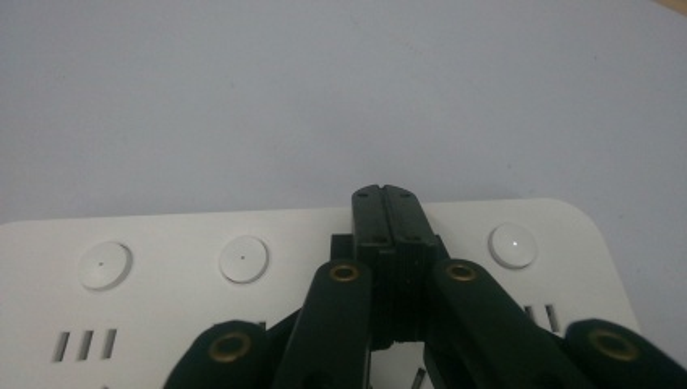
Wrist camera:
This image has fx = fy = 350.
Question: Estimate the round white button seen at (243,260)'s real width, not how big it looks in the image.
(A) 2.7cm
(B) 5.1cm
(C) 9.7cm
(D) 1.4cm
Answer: (D) 1.4cm

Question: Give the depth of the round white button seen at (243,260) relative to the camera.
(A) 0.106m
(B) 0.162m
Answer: (A) 0.106m

